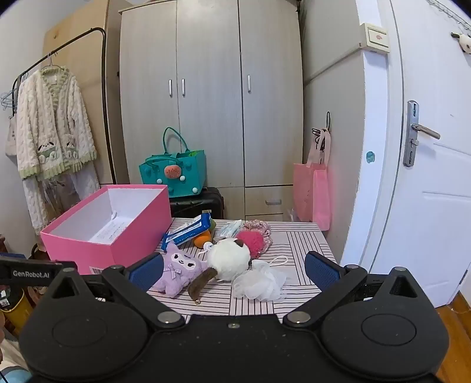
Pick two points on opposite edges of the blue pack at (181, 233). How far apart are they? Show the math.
True size: about 12.3 cm
Edge pixels: (162, 244), (210, 219)
Size in pixels = sqrt((210 - 162)^2 + (244 - 219)^2) = 54 px
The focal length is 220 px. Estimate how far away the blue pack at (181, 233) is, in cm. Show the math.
Distance = focal length * true size / size in pixels = 220 * 12.3 / 54 = 50.1 cm
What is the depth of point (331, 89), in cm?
77.1
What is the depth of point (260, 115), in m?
1.14
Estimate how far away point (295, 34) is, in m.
0.94
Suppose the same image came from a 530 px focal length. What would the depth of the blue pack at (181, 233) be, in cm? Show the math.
Distance = focal length * true size / size in pixels = 530 * 12.3 / 54 = 120.7 cm
